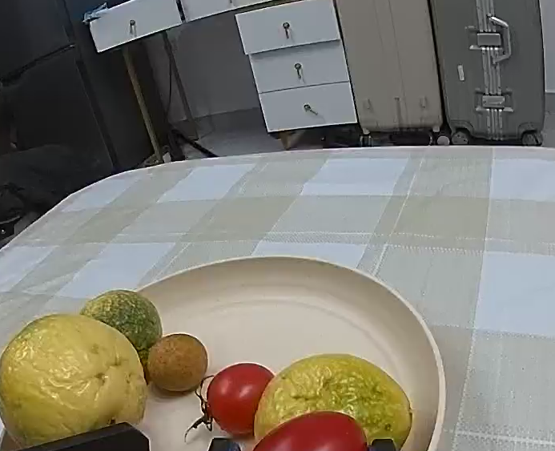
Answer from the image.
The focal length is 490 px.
Question: Looking at this photo, what's the depth of pixel <291, 114>? Use metres.
Answer: 2.03 m

Question: Is the separation between pixel <134, 160> and the camera under 5 m? True or false?
Answer: true

Question: Taking pixel <289, 335> as the closer one, how much farther is pixel <240, 130>? Use metres.
Answer: 2.29 m

Question: Which one is farther, camera-wise: pixel <314, 1> or pixel <90, 330>?
Answer: pixel <314, 1>

